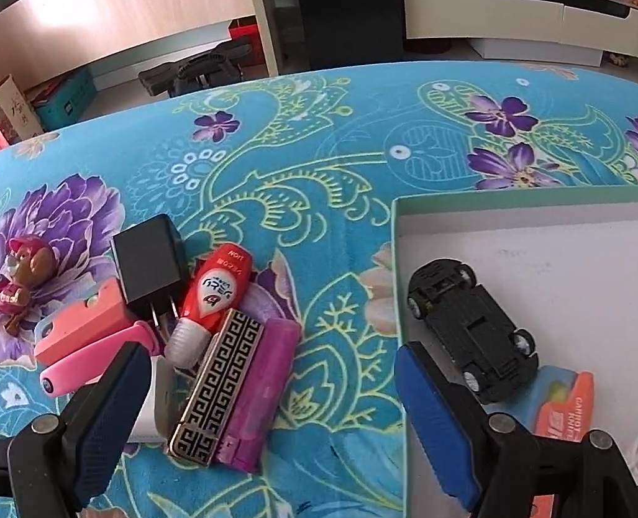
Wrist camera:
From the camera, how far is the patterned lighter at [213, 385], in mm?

That's 166 millimeters.

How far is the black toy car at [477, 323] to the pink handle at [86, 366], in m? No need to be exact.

Around 0.18 meters.

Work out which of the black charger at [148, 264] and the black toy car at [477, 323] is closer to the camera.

The black toy car sits closer.

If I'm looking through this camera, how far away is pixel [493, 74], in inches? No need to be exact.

Its depth is about 12 inches.

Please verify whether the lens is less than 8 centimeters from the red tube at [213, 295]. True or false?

False.

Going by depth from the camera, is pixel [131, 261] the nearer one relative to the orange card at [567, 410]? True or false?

False.

